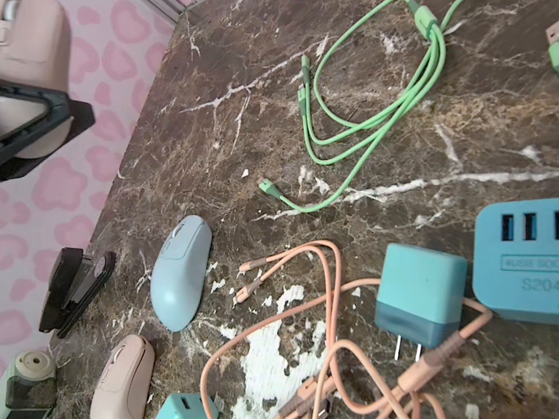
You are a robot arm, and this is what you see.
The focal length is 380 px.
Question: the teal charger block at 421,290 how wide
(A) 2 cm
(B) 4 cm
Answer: (B) 4 cm

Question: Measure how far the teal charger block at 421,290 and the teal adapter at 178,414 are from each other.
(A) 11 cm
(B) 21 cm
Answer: (B) 21 cm

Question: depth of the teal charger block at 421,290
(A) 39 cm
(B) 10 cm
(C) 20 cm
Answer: (C) 20 cm

